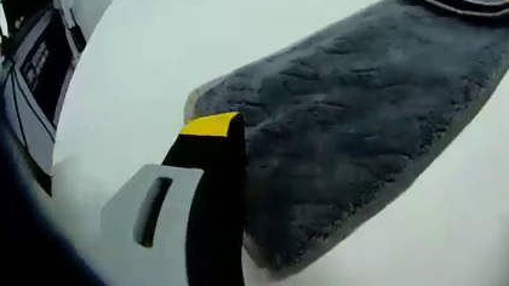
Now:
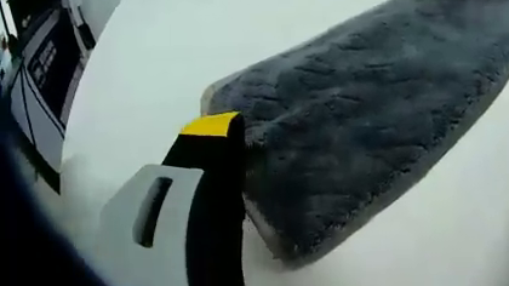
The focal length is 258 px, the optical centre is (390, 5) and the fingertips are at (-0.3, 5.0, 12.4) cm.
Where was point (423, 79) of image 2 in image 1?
[410, 84]
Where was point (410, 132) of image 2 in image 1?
[395, 140]
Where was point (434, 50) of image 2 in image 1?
[421, 53]
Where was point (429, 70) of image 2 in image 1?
[416, 75]
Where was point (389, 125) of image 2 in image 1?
[374, 132]
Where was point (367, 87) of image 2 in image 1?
[353, 92]
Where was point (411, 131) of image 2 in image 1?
[397, 139]
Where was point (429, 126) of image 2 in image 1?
[416, 133]
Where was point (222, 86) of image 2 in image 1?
[206, 91]
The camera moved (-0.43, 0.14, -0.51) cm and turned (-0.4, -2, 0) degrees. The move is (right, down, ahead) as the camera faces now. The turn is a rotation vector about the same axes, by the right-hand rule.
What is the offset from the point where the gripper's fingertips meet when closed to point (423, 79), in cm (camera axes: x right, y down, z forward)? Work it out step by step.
In image 1: (410, 84)
Lens distortion: small
Corrected for the turn = (410, 84) rotated by (0.4, 2, 0) degrees = (419, 82)
Parallax in x = 419 − 423 = -4 px, too small to triangulate
Depth by eye ≈ 18.7 cm
Right of the camera ≈ 2.5 cm
Down from the camera ≈ 5.5 cm
From the fingertips = (right, down, depth) − fingertips = (2.5, 5.5, 18.7) − (-0.3, 5.0, 12.4) = (2.8, 0.5, 6.3) cm
Would closing now pinch that exact spot? no
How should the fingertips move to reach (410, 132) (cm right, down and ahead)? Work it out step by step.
In image 1: (395, 140)
Lens distortion: too large to triangulate
Depth by eye ≈ 14.2 cm
Right of the camera ≈ 1.2 cm
Down from the camera ≈ 7.7 cm
From the fingertips = (right, down, depth) − fingertips = (1.2, 7.7, 14.2) − (-0.3, 5.0, 12.4) = (1.5, 2.7, 1.8) cm
Would closing now pinch that exact spot? no
